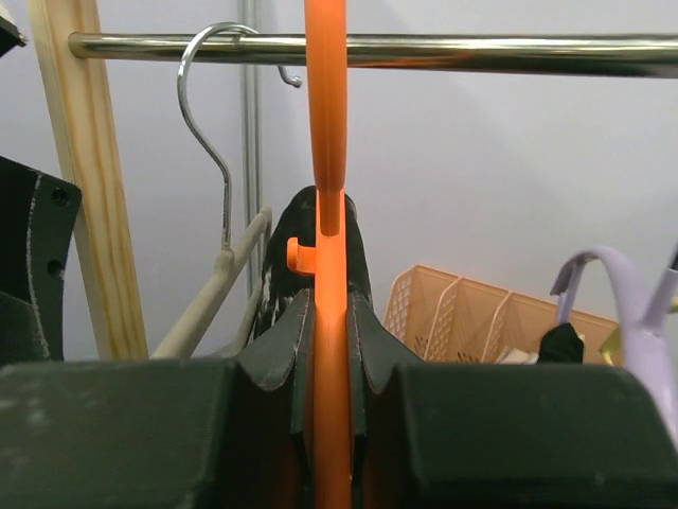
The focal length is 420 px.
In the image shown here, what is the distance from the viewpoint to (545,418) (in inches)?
1.22

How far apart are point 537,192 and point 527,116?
4.11 inches

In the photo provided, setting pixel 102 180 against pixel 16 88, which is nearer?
pixel 102 180

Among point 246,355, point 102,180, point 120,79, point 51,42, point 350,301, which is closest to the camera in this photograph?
point 246,355

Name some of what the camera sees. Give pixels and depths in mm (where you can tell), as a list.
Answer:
- metal rail (424, 48): 124 mm
- orange hanger (326, 159)

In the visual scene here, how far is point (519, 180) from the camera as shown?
0.583 m

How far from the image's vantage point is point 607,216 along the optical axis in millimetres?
536

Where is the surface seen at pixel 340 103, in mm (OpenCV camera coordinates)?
(0, -34, 92)

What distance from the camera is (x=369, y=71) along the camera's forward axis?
655 mm

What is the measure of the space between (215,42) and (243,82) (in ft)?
2.308

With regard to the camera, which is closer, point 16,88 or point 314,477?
point 314,477

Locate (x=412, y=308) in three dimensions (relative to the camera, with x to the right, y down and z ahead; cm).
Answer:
(12.6, 9.5, 72.8)

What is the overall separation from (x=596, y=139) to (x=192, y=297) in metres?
0.759

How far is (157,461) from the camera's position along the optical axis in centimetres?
2.9

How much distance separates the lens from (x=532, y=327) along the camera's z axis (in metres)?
0.621

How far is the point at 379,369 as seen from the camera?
7.8 centimetres

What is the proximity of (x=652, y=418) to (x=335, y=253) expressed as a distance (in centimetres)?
9.9

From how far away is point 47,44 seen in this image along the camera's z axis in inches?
6.78
